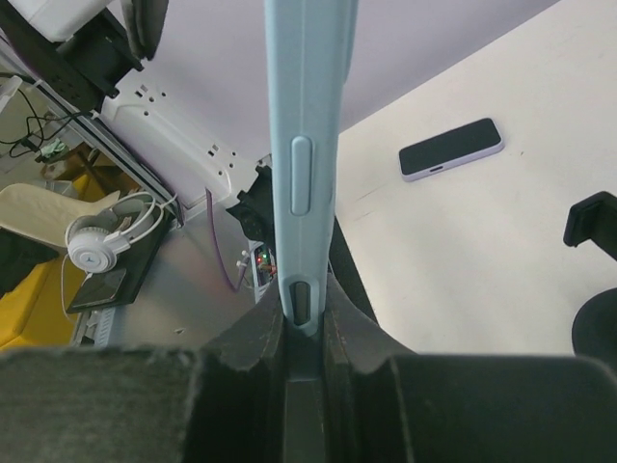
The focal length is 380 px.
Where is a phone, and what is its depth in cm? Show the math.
Position in the image: (476, 140)
Opposite edges: (400, 166), (497, 133)
Apparent size = √((497 − 400)² + (166 − 133)²) = 102 px
Real size ≈ 14.5 cm
Depth = focal length × real size ÷ apparent size = 380 × 14.5 ÷ 102 = 54.0 cm
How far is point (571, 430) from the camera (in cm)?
3.0
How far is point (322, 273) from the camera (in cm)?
9.4
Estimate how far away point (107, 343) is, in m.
0.71
